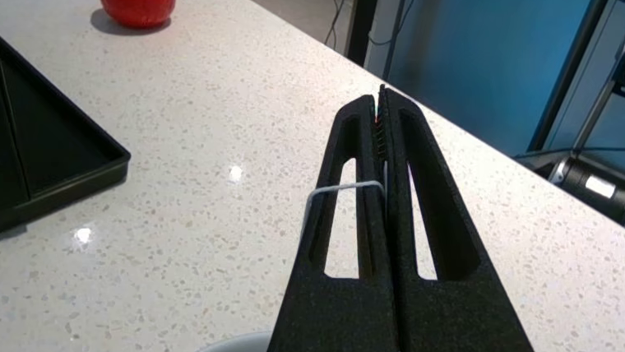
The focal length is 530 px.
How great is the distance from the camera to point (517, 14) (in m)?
1.45

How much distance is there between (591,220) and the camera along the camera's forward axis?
38.5 cm

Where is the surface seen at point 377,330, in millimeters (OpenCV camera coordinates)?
(9, 22, 77)

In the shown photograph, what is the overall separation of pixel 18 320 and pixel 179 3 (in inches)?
16.88

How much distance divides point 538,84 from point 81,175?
1.41m

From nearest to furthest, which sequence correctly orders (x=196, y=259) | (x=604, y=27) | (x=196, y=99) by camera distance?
(x=196, y=259)
(x=196, y=99)
(x=604, y=27)

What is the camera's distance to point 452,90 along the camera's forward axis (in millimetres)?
1706

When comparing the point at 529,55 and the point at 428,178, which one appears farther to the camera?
the point at 529,55

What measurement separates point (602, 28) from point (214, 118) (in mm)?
1257

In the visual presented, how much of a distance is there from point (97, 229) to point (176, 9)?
346 millimetres

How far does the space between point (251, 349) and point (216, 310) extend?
121mm

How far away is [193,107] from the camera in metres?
0.45

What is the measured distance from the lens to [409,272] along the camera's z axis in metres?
0.09

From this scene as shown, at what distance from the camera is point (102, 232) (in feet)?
1.08

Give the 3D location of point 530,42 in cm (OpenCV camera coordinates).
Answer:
(61.8, -38.0, 145.0)

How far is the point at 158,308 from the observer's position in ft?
0.96

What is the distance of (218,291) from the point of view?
304mm

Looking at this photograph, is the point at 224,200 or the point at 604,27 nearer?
the point at 224,200

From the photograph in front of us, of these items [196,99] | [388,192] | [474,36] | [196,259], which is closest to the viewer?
[388,192]

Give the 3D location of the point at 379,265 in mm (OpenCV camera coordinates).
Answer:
(11, 14, 87)

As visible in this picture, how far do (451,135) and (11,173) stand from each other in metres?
0.33

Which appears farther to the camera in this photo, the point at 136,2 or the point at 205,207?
the point at 136,2

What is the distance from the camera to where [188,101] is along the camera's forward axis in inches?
17.86
